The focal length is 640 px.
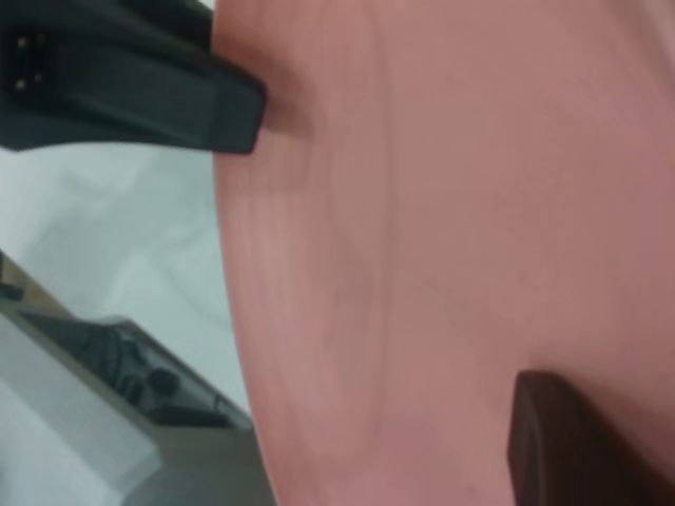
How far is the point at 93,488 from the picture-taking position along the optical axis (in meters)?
0.94

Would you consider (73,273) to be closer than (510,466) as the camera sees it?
No

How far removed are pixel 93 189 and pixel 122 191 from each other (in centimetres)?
3.6

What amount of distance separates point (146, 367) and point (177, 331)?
109.0 cm

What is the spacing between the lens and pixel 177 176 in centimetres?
45.0

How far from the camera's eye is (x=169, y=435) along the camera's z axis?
1.08 meters

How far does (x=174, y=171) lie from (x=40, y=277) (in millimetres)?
158

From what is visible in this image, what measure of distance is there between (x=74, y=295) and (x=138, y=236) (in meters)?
0.08

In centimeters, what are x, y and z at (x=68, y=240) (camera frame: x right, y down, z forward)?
(-20.7, -1.4, 50.6)

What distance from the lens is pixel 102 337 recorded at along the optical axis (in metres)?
1.39

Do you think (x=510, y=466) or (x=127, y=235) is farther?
(x=127, y=235)

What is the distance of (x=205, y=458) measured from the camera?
3.457 feet

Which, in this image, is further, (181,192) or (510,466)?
(181,192)

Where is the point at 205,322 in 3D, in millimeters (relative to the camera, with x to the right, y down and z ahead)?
(-80, 40, 406)

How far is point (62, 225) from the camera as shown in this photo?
515 mm

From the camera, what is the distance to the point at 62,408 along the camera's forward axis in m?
1.07

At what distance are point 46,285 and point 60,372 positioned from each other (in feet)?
2.33

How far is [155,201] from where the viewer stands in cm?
45.7

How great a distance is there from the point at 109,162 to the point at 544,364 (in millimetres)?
433

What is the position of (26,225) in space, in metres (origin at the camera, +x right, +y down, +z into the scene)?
(-0.256, -0.028, 0.543)

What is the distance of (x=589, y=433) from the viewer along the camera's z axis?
99 millimetres
